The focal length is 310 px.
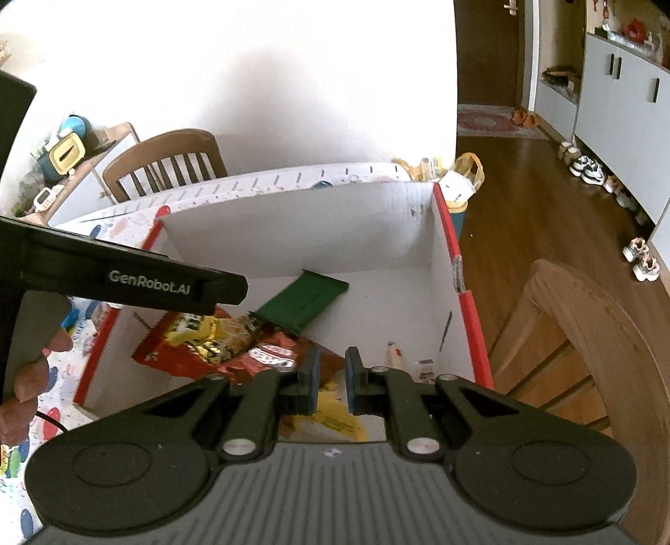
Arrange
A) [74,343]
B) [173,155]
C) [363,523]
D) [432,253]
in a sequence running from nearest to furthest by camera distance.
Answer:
[363,523] → [432,253] → [74,343] → [173,155]

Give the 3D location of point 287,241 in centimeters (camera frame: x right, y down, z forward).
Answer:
(-4.3, -3.8, 30.6)

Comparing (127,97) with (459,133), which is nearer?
(127,97)

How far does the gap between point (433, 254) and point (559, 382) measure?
2.996ft

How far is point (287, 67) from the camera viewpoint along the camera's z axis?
873 mm

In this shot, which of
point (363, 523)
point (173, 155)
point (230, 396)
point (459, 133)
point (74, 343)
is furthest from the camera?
point (459, 133)

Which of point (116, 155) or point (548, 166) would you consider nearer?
point (116, 155)

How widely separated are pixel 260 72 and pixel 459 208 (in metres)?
0.83

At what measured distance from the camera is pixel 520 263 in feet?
3.90

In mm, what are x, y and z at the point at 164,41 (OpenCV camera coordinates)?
(-592, -846, 746)

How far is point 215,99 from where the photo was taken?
95.5cm

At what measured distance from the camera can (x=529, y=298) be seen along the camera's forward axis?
12.23 inches

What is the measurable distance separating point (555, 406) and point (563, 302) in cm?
13.4

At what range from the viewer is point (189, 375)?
0.24 meters

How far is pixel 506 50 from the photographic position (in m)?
1.75

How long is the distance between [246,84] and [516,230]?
52.41 inches

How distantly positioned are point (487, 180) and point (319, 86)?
1.16 meters

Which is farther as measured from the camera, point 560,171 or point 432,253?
point 560,171

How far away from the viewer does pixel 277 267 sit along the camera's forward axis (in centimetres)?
33.5

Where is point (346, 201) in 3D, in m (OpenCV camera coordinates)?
(0.013, -0.068, 0.268)

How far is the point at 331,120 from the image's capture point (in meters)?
1.03

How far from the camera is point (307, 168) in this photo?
1.603 feet

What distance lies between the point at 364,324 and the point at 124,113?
4.363ft
